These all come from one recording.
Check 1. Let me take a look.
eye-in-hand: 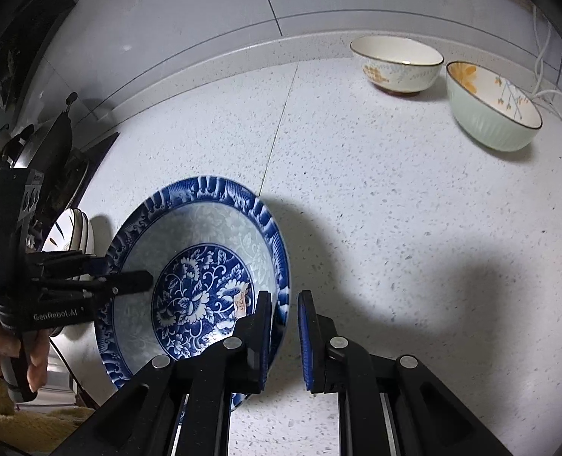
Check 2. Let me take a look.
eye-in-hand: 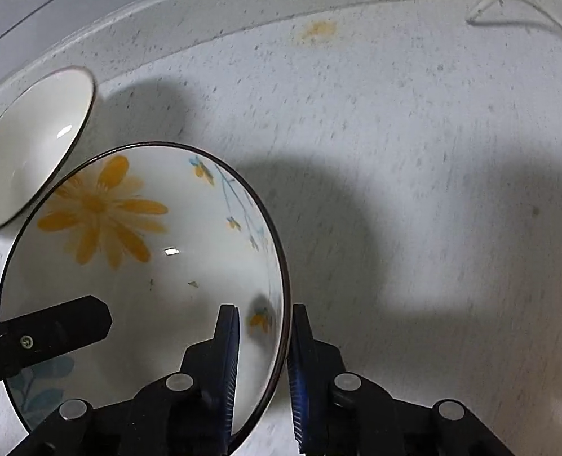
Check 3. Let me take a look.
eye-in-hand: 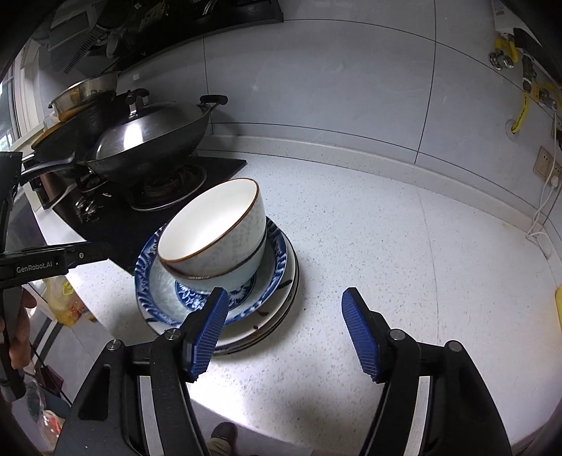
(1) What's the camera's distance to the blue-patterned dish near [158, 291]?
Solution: In this image, the depth of the blue-patterned dish near [158, 291] is roughly 8 in.
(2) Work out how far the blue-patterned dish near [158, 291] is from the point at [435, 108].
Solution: The direct distance between the blue-patterned dish near [158, 291] and the point at [435, 108] works out to 24 in.
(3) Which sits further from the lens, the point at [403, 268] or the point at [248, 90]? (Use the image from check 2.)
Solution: Between the point at [248, 90] and the point at [403, 268], the greater distance from the camera belongs to the point at [248, 90].
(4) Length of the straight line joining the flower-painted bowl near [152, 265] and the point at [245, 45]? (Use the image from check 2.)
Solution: The distance from the flower-painted bowl near [152, 265] to the point at [245, 45] is 7 in.
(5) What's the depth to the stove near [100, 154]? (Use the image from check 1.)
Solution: From where the picture was taken, the stove near [100, 154] is about 16 in away.
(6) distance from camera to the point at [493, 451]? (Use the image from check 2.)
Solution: The point at [493, 451] has a depth from the camera of 2 in.
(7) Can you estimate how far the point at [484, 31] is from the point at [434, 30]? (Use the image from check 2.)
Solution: The distance from the point at [434, 30] to the point at [484, 31] is 2 in.
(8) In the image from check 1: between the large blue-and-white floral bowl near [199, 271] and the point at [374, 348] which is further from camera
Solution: Given the large blue-and-white floral bowl near [199, 271] and the point at [374, 348], the farther one from the lens is the large blue-and-white floral bowl near [199, 271].
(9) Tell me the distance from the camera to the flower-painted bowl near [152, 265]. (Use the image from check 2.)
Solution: The flower-painted bowl near [152, 265] is at a depth of 6 in.
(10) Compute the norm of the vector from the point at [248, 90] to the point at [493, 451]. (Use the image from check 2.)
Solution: The straight-line distance between the point at [248, 90] and the point at [493, 451] is 9 in.
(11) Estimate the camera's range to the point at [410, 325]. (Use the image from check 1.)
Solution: Seen from the camera, the point at [410, 325] lies at a depth of 5 in.
